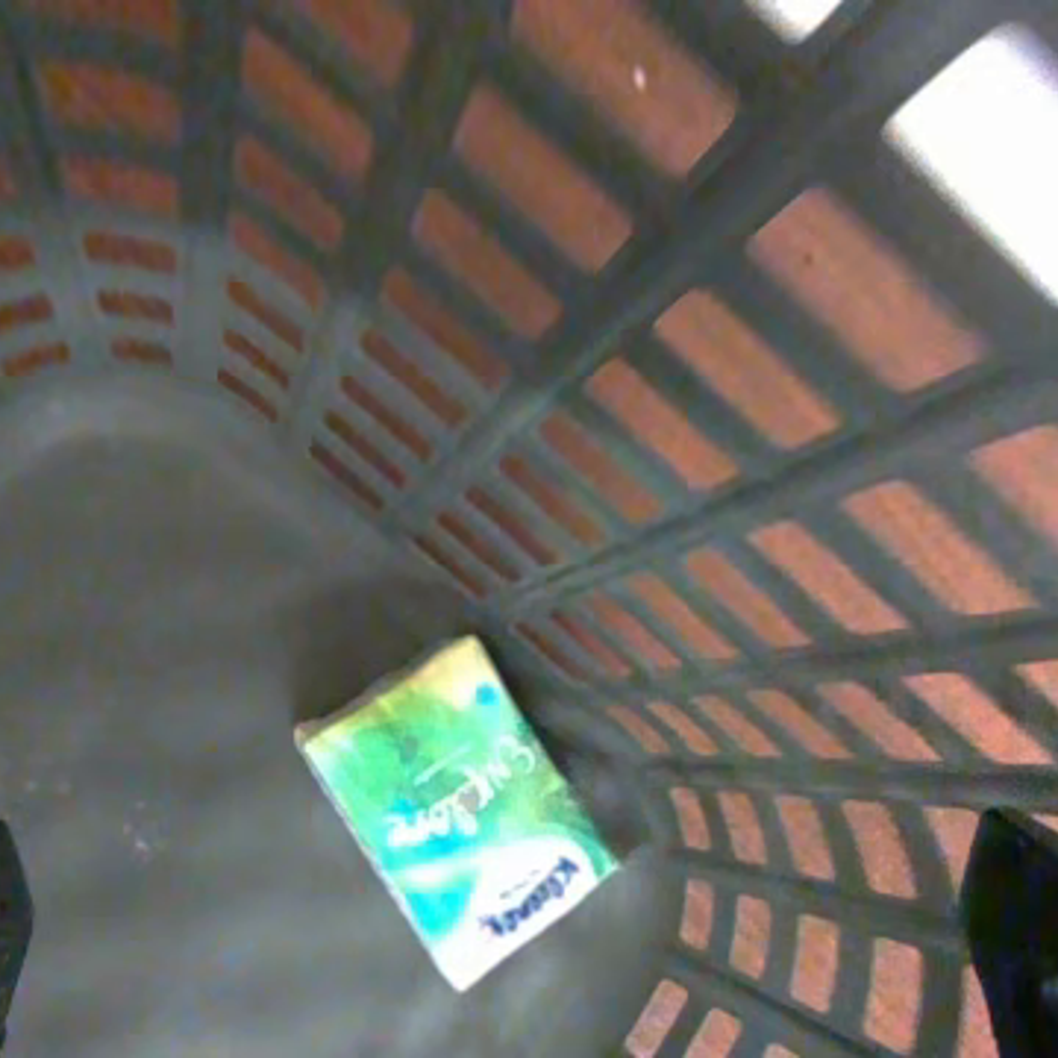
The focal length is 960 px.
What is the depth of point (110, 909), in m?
0.24
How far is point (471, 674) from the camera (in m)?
0.25
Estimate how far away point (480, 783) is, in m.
0.24
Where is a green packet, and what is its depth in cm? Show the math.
Location: (454, 815)
Edge pixels: (380, 682), (539, 936)
Size in the image = √((539 - 380)² + (936 - 682)²) = 300 px
Physical size ≈ 7.6 cm
Distance = focal length · physical size / size in the image = 960 · 7.6 / 300 = 24.3 cm
